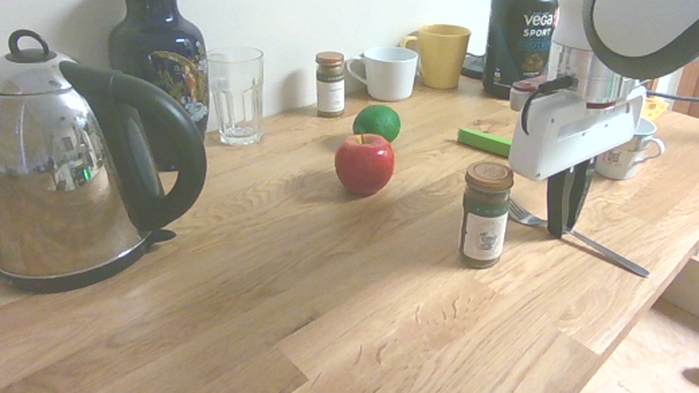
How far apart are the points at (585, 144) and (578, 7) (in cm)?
14.6
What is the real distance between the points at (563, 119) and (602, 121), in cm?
7.8
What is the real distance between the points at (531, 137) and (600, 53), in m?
0.115
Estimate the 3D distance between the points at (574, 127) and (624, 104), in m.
0.095
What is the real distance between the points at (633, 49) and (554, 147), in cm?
15.4
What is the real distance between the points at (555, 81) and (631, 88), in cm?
8.5
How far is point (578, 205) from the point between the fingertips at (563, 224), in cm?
3.0
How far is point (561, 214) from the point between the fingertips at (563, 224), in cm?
3.1
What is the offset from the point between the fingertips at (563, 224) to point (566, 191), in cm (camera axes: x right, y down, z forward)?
-1.1, -4.3, -4.3
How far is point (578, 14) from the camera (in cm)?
50.2
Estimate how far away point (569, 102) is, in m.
0.513
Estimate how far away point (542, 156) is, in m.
0.510
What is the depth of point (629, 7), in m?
0.377
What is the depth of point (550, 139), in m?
0.510
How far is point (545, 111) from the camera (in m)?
0.498
